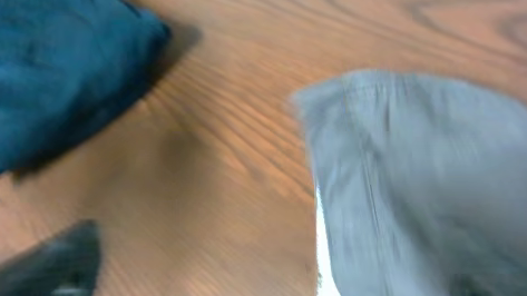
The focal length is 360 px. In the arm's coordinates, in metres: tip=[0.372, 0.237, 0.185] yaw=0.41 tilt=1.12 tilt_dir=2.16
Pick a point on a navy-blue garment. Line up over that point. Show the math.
Navy-blue garment: pixel (36, 57)
Spot straight below the gripper: below the picture
Gap right in the picture ≈ -0.323 m
Gap up in the picture ≈ 0.279 m
Picture right, in the arm's axes = (cos(yaw), sin(yaw)) = (cos(0.41), sin(0.41)) = (0.917, 0.399)
Picture up, in the arm's axes = (-sin(yaw), cos(yaw)) = (-0.399, 0.917)
Move = gap right · picture right + gap up · picture up = -0.323 · (0.917, 0.399) + 0.279 · (-0.399, 0.917) = (-0.408, 0.127) m
New position = tip + move = (0.372, 0.237) + (-0.408, 0.127) = (-0.036, 0.364) m
Distance to move = √((-0.408)² + 0.127²) = 0.427 m
Lined up to begin with (within 0.02 m)? 0.427 ≥ 0.02, so no
